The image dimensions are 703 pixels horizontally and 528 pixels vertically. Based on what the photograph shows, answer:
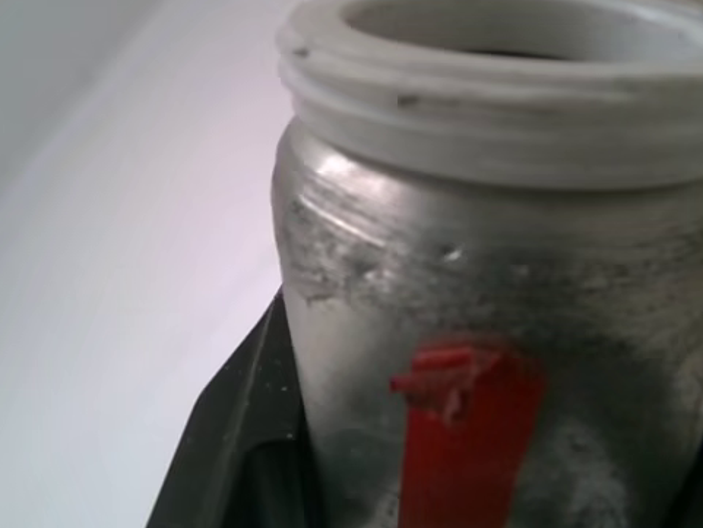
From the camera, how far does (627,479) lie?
0.057 metres

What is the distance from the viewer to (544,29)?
6.2cm

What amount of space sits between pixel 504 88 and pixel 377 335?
2.6cm

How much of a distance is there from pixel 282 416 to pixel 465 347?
0.071ft

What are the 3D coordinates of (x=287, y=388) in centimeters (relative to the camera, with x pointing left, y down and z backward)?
(0.7, 1.4, -6.6)

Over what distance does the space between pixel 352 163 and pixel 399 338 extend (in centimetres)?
1.7

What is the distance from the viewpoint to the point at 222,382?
0.070m

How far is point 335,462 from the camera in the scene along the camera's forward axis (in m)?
0.062

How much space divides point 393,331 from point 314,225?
0.013 meters

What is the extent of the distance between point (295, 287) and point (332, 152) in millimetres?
14

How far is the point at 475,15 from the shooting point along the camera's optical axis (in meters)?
0.063

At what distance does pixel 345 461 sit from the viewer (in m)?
0.061

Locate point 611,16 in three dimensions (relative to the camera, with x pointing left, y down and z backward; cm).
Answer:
(-2.9, -2.7, -6.0)

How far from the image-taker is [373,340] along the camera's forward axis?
56 mm

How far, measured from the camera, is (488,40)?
6.4 centimetres

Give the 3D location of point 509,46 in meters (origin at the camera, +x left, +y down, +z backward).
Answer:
(-0.018, -0.025, -0.064)

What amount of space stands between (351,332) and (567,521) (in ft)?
0.098

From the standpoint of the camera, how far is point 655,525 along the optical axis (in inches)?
2.45
